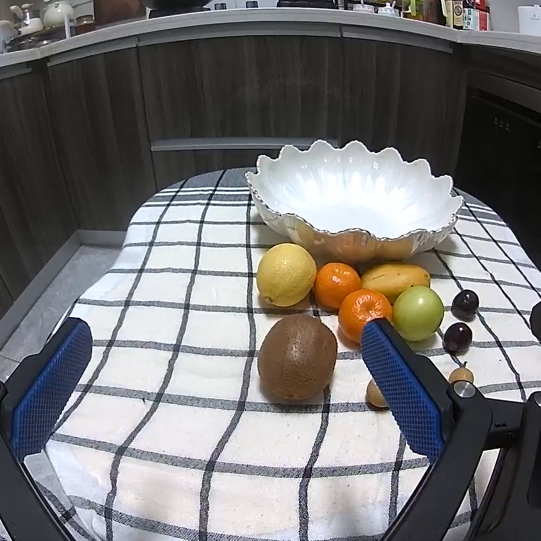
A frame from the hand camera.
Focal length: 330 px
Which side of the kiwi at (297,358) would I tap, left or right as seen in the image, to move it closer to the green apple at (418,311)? Left.
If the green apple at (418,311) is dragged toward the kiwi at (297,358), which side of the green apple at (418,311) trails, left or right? Right.
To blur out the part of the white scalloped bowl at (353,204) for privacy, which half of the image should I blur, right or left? Right.
